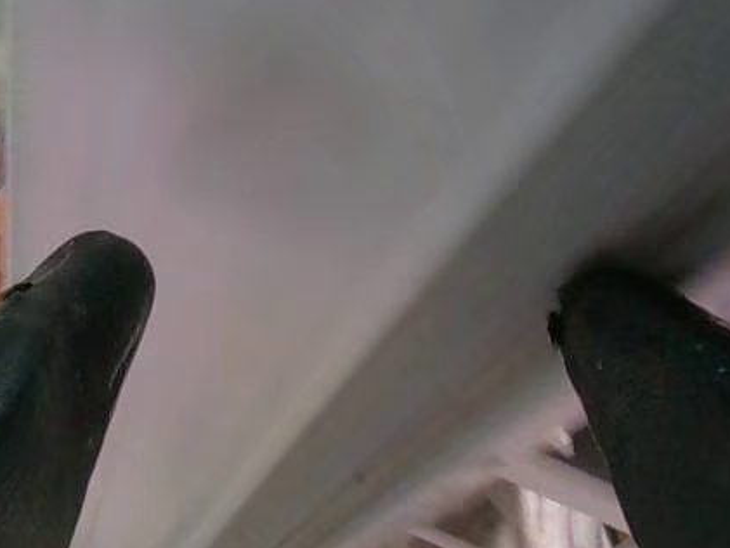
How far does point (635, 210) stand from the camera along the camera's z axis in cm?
9.3

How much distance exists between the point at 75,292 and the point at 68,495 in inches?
0.88

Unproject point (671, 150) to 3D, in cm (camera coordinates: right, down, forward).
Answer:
(3.7, -1.5, 8.7)

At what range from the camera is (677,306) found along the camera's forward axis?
87mm

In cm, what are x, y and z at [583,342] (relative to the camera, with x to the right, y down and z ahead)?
(2.9, 0.9, 9.5)

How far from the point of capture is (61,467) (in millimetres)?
68

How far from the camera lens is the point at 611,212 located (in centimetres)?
9.4

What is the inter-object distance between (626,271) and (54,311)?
6.9cm

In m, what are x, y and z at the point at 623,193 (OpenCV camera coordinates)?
(0.033, -0.010, 0.092)

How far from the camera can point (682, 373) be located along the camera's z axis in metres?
0.078

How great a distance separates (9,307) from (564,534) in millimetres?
971

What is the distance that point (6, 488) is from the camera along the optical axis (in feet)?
0.185

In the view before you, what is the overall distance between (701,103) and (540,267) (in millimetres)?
31

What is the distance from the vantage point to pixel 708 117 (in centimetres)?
8.2

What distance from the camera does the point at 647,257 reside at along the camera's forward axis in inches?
3.73

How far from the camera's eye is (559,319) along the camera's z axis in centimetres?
9.6
